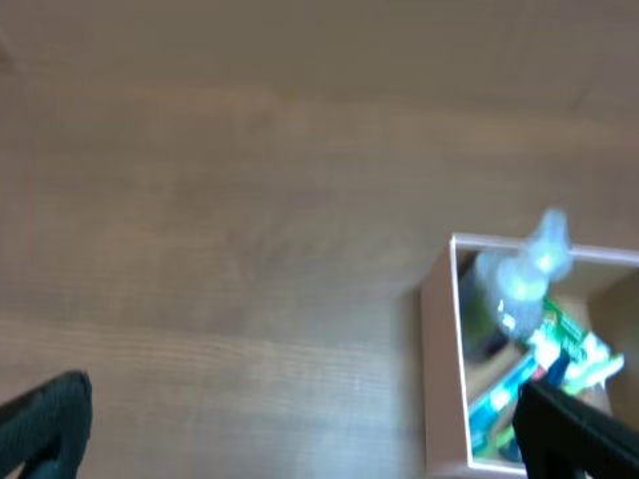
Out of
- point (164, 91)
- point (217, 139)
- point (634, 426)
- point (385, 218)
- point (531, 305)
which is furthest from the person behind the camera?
point (164, 91)

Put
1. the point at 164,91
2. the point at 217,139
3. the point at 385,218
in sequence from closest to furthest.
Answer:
the point at 385,218
the point at 217,139
the point at 164,91

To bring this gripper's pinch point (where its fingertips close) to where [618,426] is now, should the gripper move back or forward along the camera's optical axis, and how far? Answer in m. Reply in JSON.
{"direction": "back", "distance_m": 0.024}

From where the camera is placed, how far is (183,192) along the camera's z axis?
1.717 ft

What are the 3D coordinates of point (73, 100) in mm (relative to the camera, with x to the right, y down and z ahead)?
(-344, -195, 591)

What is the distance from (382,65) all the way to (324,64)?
7.7cm

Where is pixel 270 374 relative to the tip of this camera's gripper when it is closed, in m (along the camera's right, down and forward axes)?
(-0.044, 0.098, 0.324)

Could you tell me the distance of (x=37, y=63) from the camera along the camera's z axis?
0.605 metres

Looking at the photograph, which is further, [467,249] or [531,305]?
[467,249]

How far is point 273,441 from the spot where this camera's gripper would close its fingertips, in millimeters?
332

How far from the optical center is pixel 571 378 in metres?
0.407

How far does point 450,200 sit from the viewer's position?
54.3 centimetres

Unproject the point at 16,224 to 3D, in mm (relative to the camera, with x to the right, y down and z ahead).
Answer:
(-350, -18, 485)

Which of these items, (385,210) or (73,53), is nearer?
(385,210)

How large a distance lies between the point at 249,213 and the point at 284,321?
5.54 inches

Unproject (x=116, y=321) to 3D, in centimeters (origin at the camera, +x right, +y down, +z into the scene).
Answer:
(-20.8, 8.4, 43.5)

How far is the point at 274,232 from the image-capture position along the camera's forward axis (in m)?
0.503

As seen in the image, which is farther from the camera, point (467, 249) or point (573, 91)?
point (573, 91)

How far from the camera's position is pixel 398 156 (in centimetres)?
57.5

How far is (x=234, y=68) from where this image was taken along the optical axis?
0.586m

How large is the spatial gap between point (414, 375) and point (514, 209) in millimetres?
253

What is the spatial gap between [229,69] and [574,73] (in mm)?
457

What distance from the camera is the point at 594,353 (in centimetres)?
42.1

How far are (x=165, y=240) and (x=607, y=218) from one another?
1.760 feet

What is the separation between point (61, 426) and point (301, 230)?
42.7 cm

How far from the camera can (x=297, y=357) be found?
43.0 cm

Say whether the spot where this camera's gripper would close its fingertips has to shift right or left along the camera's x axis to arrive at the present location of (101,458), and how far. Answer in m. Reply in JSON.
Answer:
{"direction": "left", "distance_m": 0.188}
